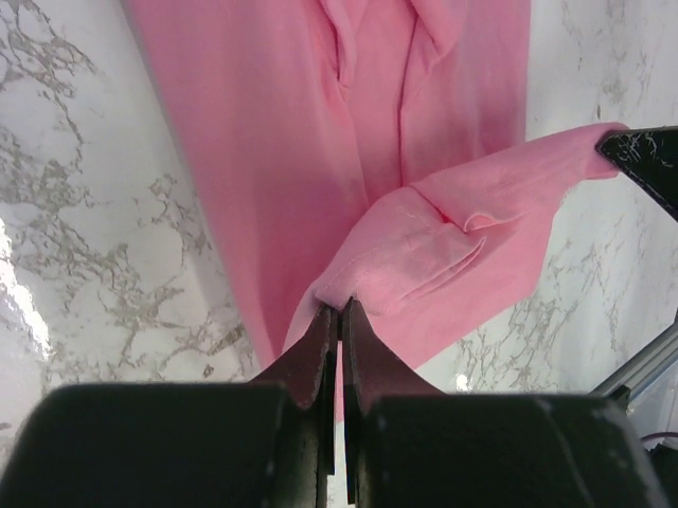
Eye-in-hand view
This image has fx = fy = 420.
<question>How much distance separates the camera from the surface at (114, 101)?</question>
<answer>17 centimeters</answer>
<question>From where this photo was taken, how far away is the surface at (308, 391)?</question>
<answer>7 centimeters</answer>
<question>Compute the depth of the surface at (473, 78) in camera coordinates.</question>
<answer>27 centimeters</answer>
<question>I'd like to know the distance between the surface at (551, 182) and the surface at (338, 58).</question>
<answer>13 centimeters</answer>
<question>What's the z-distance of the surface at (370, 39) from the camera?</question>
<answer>22 centimeters</answer>
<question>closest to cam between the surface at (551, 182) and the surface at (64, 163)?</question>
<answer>the surface at (64, 163)</answer>
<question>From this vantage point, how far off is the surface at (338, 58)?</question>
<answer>21 centimeters</answer>
